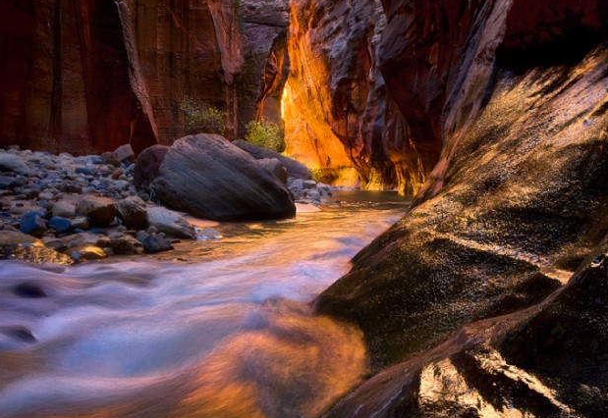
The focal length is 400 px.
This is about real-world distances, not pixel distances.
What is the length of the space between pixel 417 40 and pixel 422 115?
201 cm

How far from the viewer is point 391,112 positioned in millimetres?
17749

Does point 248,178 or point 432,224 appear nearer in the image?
point 432,224

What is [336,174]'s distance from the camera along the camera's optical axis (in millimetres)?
32969

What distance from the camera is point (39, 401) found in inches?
58.9

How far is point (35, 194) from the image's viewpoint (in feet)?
17.2

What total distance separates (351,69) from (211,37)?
1040 cm

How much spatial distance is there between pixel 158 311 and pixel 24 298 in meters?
0.85

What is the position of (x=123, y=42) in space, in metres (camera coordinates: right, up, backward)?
(-4.88, 4.50, -10.87)

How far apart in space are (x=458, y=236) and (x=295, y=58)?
35412 millimetres

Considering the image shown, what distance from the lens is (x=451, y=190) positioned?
2.34m

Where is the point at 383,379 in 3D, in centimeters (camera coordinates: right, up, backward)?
(24, -52, -122)

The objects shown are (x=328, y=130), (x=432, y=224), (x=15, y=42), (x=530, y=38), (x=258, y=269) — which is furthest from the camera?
(x=328, y=130)

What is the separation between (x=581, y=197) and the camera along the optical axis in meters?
1.58

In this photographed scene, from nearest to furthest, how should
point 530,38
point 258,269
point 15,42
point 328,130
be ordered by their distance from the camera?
point 530,38 < point 258,269 < point 15,42 < point 328,130

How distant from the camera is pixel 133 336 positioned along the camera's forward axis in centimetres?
218

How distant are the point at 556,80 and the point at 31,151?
9591 millimetres

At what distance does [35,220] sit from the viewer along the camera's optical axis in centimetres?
393

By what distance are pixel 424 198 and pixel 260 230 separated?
9.73 ft

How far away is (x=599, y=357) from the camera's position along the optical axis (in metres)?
0.77

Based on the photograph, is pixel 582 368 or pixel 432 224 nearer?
pixel 582 368

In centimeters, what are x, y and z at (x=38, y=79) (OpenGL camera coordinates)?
(-600, 292, -911)

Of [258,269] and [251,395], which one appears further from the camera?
[258,269]
